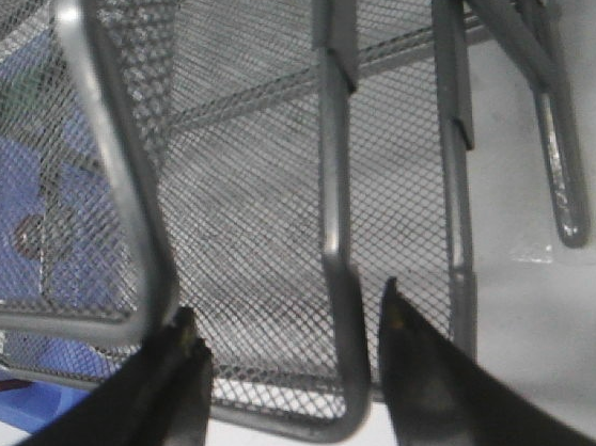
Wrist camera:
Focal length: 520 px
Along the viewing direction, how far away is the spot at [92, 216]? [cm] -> It's 17.5 cm away.
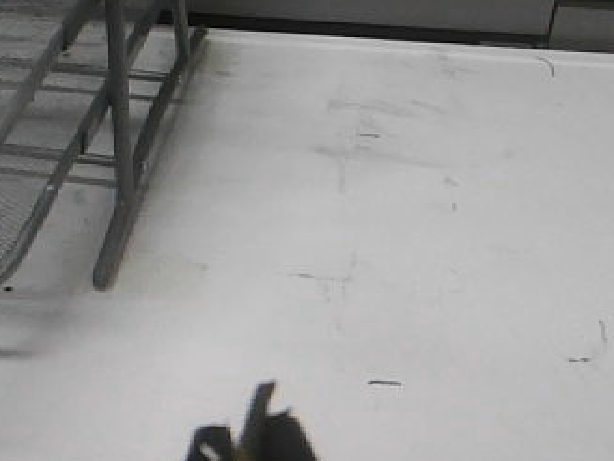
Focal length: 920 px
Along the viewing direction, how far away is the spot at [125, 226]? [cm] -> It's 50.7 cm away.
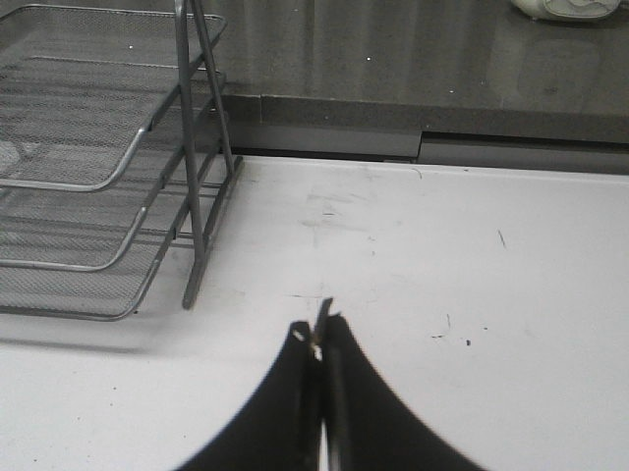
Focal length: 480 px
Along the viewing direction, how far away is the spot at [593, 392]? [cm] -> It's 41.8 cm away.
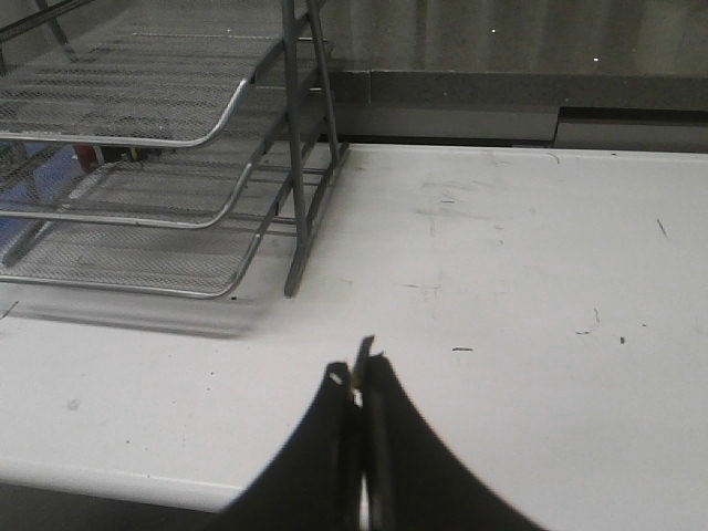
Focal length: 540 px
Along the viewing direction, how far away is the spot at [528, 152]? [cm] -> It's 67.0 cm away.
